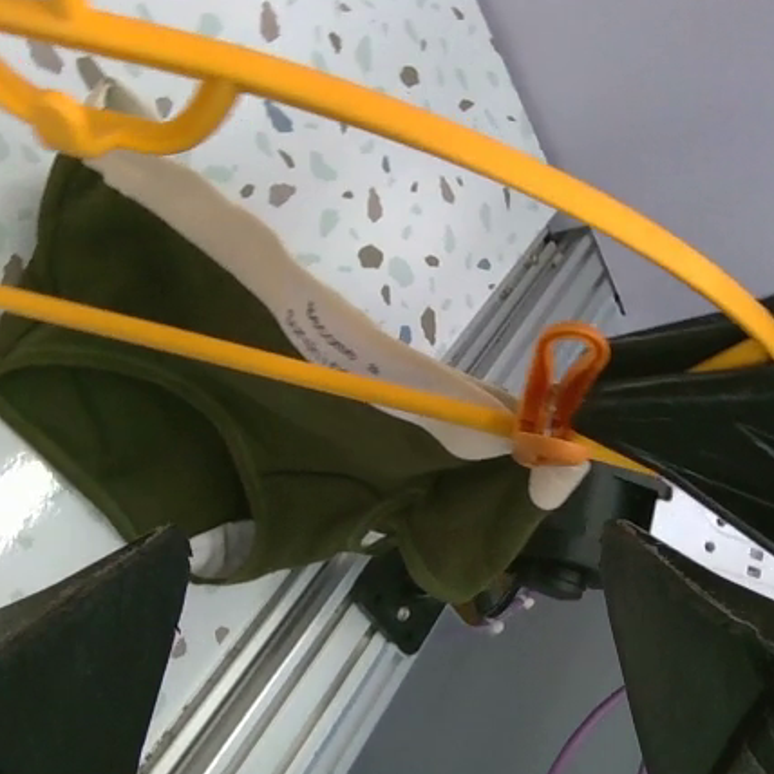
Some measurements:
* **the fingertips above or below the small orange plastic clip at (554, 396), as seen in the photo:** below
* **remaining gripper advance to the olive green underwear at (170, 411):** 15.3 centimetres
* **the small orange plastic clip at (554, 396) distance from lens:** 17.8 centimetres
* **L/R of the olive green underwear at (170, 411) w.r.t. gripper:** left
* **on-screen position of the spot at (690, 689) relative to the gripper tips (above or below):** below
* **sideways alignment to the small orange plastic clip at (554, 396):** 3.9 centimetres to the right
